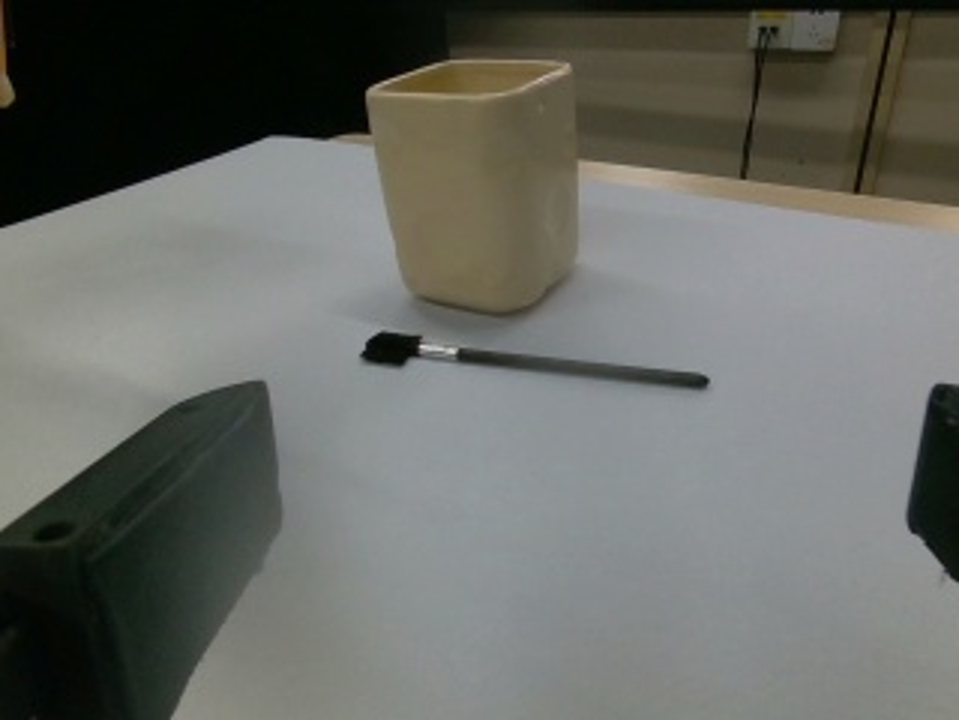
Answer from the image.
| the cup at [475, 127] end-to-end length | 14 centimetres |
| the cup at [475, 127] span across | 10 centimetres |
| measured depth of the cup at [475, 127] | 28 centimetres |
